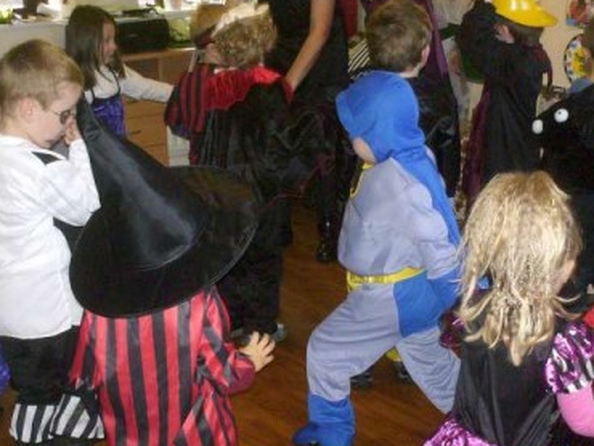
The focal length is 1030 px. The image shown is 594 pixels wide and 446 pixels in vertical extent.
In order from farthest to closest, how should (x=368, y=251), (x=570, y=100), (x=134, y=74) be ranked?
(x=134, y=74) > (x=570, y=100) > (x=368, y=251)

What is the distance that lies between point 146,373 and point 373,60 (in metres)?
1.47

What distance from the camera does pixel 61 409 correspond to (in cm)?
263

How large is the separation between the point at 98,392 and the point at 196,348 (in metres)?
0.22

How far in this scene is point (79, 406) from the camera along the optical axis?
262 cm

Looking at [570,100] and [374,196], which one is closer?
[374,196]

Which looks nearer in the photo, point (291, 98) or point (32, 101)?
point (32, 101)

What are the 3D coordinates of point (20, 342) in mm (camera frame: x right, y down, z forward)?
(-703, 303, 2585)

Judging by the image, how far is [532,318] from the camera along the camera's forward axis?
1.90 metres

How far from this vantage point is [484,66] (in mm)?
3769

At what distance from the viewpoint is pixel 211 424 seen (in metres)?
2.03

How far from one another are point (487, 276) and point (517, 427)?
366mm

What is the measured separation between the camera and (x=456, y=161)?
393cm

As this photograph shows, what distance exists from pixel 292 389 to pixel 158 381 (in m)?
1.63

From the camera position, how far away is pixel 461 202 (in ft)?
16.8

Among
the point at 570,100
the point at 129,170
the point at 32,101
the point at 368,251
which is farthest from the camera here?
the point at 570,100

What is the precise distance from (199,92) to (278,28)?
0.68m

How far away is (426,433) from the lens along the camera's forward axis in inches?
126

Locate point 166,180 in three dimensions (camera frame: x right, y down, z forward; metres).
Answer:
(-0.24, -0.08, 1.87)

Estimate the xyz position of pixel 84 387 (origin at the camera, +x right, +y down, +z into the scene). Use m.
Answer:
(-0.43, 0.33, 2.07)

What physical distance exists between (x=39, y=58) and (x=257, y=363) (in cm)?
91

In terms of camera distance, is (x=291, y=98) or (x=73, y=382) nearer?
(x=73, y=382)

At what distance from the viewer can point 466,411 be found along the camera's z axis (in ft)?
6.77
